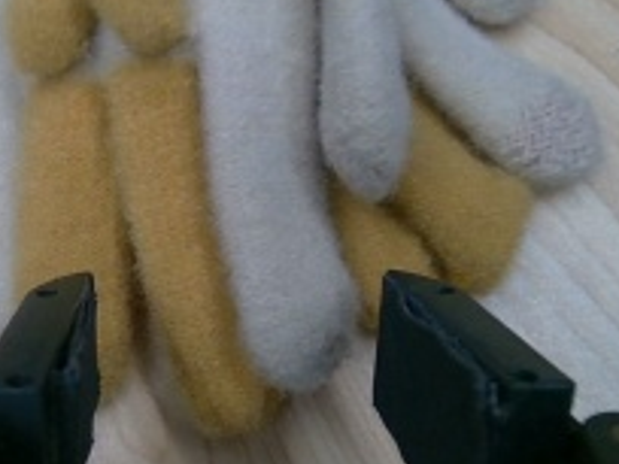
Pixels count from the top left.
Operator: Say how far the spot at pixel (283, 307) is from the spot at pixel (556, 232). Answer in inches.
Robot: 2.4 inches
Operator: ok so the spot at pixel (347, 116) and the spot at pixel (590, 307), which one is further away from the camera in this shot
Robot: the spot at pixel (590, 307)
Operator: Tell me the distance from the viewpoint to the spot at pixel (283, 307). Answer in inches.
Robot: 4.4 inches
